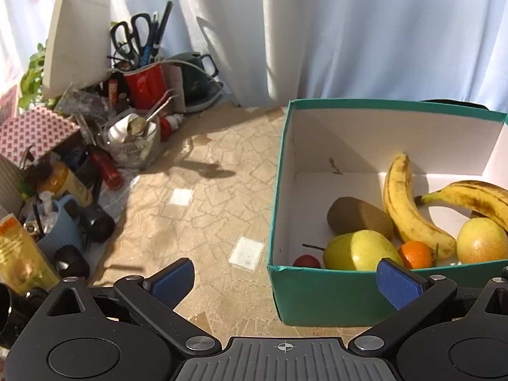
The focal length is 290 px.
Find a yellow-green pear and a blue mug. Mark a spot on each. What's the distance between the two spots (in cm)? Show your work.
Yellow-green pear: pixel (356, 252), depth: about 22.7 cm
Blue mug: pixel (60, 223), depth: about 29.1 cm
Difference in the image plane: about 35.4 cm
Depth difference = 29.1 - 22.7 = 6.4 cm
Distance = sqrt(difference in the image plane^2 + depth difference^2) = sqrt(35.4^2 + 6.4^2) = 36.0 cm
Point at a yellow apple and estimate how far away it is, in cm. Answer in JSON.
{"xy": [482, 241], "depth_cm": 22.5}
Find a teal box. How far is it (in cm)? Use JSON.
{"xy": [322, 302], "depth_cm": 19.1}
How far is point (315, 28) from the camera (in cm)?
47.8
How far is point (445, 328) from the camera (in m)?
0.060
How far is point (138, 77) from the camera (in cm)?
43.5
